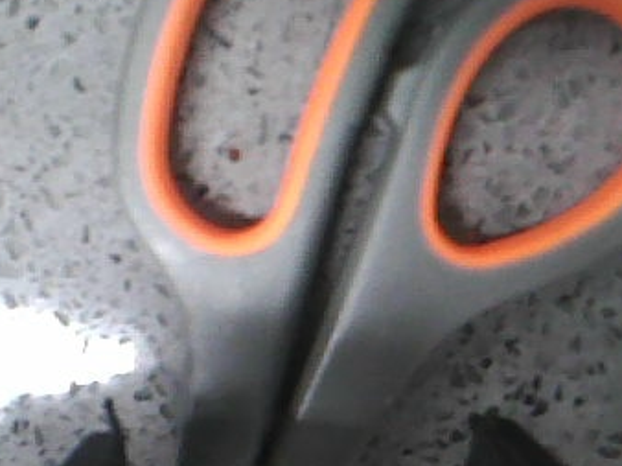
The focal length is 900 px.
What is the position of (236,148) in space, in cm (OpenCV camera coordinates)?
(-1.1, -1.3, 13.4)

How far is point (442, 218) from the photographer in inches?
5.31

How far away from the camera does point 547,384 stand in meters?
0.138

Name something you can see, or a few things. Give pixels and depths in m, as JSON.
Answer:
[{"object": "scissors", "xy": [313, 177], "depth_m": 0.124}]

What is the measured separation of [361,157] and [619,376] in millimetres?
52

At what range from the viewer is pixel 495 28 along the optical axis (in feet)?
0.405

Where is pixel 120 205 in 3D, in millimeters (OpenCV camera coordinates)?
(-27, -4, 127)

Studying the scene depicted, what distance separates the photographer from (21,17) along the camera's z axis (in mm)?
135

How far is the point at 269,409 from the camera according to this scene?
5.08 inches

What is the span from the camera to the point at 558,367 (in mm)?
138

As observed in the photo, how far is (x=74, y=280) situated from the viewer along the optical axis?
0.451 ft

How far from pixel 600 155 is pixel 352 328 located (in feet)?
0.148

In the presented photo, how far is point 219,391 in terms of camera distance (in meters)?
0.128

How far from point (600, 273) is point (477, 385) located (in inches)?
0.99
